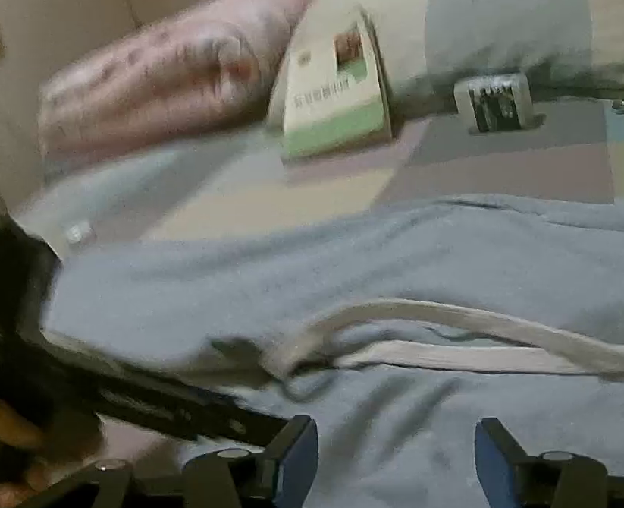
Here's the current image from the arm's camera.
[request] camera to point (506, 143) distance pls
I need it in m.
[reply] Approximately 0.614 metres.
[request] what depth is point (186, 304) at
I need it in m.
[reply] Approximately 0.534 metres.
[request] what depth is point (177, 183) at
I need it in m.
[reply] Approximately 0.949 metres.
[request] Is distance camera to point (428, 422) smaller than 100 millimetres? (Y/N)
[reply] N.
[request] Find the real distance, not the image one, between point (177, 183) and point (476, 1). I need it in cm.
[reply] Approximately 56.0 centimetres.
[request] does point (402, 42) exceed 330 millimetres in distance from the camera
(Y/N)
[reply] Y.
